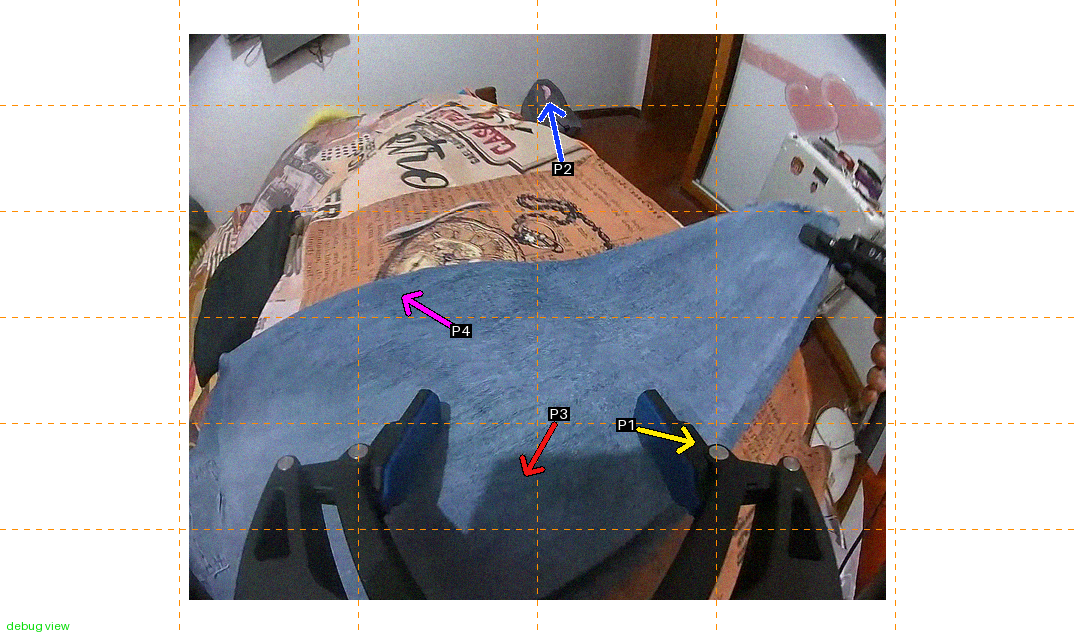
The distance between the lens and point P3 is one hundred one millimetres.
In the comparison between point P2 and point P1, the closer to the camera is point P1.
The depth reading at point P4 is one hundred fifty-three millimetres.
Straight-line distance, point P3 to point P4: one hundred sixteen millimetres.
